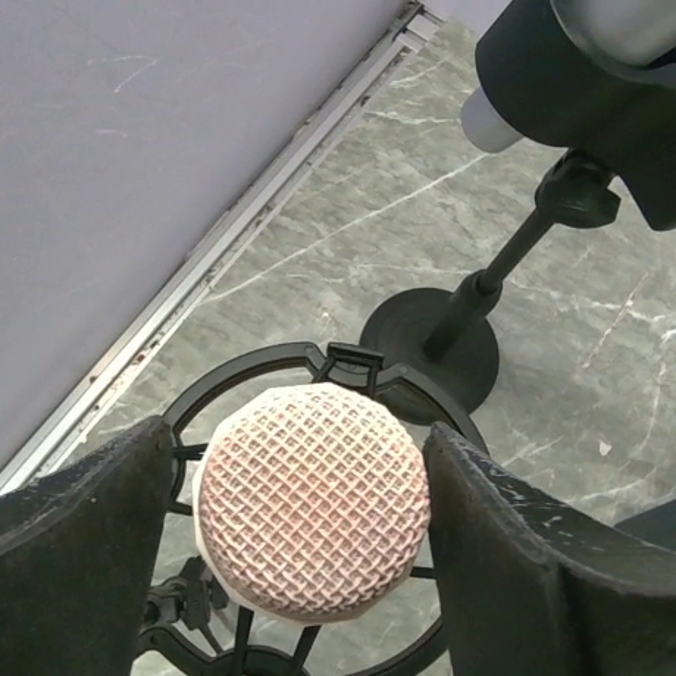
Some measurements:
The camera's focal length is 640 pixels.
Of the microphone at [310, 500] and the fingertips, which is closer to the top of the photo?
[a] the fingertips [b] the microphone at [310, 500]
a
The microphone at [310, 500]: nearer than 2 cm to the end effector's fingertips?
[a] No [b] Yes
a
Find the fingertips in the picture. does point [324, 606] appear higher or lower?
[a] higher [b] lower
b
